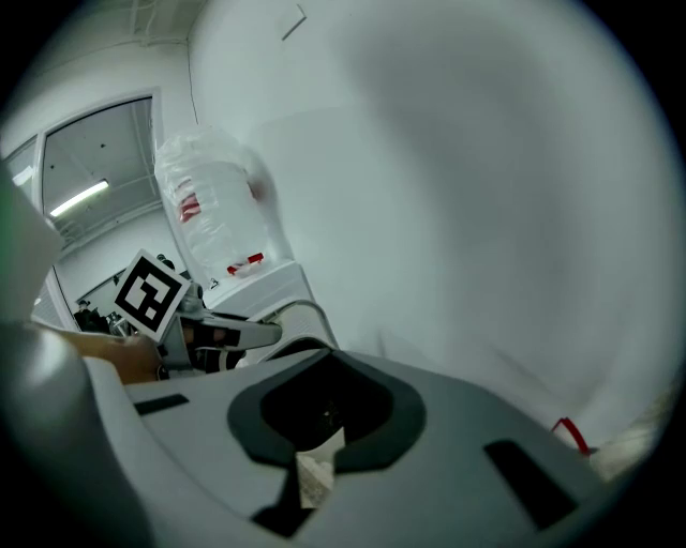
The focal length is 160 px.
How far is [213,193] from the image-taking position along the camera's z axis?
0.314 meters

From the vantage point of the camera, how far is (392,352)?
0.395m

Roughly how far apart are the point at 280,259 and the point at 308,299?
6.00 inches

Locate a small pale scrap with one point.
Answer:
(314, 474)

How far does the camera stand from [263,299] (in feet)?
1.303

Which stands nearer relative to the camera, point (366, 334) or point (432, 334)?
point (432, 334)

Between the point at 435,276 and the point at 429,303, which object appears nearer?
the point at 435,276

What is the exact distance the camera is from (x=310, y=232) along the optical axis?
388mm

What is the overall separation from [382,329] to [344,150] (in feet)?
1.279

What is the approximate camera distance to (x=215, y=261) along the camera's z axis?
371mm

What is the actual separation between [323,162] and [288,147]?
0.115 meters

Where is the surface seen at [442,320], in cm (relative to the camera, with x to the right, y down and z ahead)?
(18.9, 8.9, 26.7)

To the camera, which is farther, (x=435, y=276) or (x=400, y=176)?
(x=435, y=276)

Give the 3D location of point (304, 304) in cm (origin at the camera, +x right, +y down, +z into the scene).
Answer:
(-5.5, 4.8, 24.1)

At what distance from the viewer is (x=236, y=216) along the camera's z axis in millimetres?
362

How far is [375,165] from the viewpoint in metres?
0.223

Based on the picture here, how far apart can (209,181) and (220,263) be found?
214mm

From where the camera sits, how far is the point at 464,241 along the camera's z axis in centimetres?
19.4
